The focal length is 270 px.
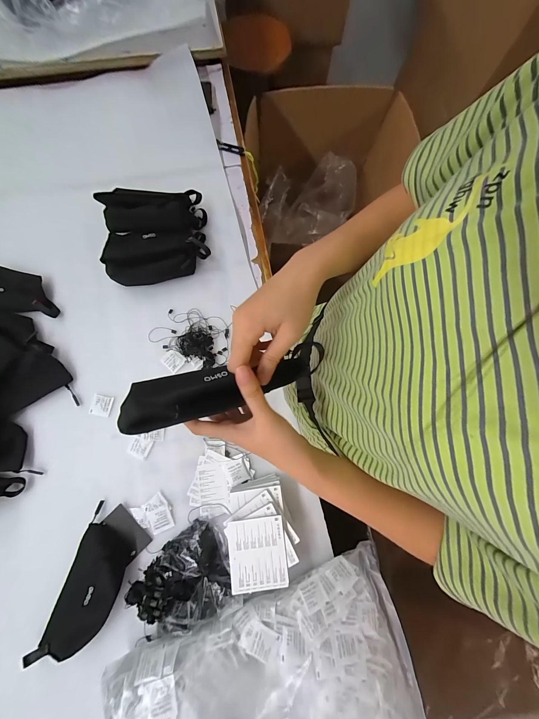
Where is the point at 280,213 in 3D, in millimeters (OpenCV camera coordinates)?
(47, -636, 1184)

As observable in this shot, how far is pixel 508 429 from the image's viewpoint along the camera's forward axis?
0.503 feet

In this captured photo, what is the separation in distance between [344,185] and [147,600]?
1.365m

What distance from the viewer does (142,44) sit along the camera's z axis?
0.655m

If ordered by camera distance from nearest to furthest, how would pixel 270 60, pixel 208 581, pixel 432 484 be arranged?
pixel 432 484, pixel 208 581, pixel 270 60

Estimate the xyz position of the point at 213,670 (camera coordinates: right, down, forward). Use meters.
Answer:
(-0.083, 0.463, 0.406)

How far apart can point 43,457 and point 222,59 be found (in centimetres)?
104.4

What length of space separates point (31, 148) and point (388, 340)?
90.2 centimetres

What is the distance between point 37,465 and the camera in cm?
52.3

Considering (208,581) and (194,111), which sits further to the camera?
(194,111)

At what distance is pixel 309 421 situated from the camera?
1.310ft

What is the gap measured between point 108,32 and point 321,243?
832 millimetres

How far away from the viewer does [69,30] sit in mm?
626

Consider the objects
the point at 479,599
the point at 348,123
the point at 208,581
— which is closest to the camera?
the point at 479,599

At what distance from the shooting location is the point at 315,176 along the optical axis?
3.836 ft

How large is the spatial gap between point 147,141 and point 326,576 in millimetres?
1026

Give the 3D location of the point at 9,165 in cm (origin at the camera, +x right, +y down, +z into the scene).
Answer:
(-59.5, -44.4, 62.2)

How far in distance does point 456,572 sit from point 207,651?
40.4 centimetres

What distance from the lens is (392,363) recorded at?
226 millimetres

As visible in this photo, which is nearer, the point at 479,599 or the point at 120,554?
the point at 479,599

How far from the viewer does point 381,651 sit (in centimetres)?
42.5

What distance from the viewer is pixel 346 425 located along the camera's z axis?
0.285 m

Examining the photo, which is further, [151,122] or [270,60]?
[270,60]
